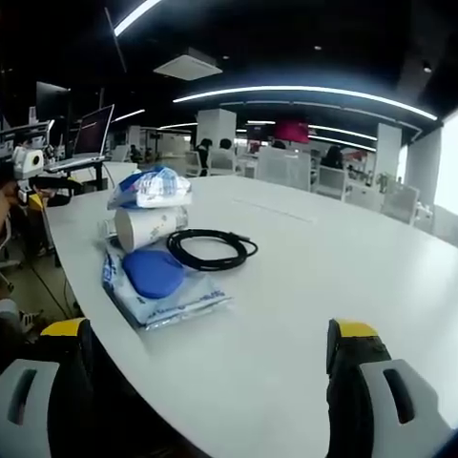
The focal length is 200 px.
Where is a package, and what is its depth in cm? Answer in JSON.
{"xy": [156, 188], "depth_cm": 26.8}
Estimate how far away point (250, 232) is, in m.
0.447
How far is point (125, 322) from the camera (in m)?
0.193
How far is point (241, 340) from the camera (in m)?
0.182
